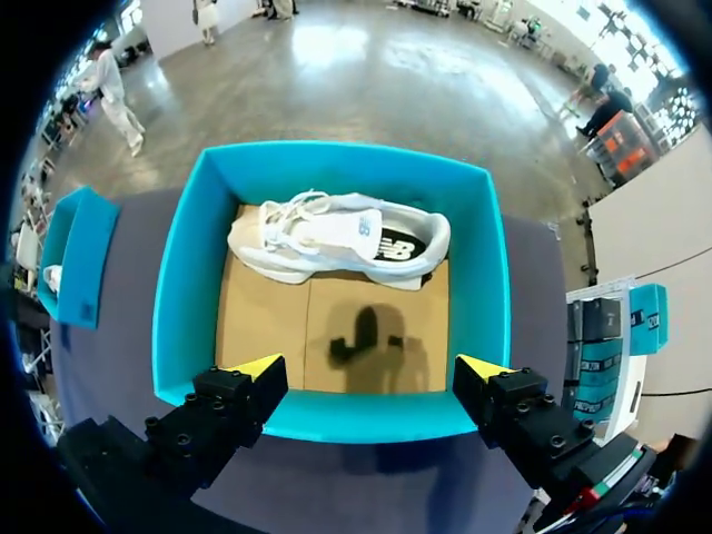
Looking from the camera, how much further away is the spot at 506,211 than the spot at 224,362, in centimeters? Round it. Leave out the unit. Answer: 111
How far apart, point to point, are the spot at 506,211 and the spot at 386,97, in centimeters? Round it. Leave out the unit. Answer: 133
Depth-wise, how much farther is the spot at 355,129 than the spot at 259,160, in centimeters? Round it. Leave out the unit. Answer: 116
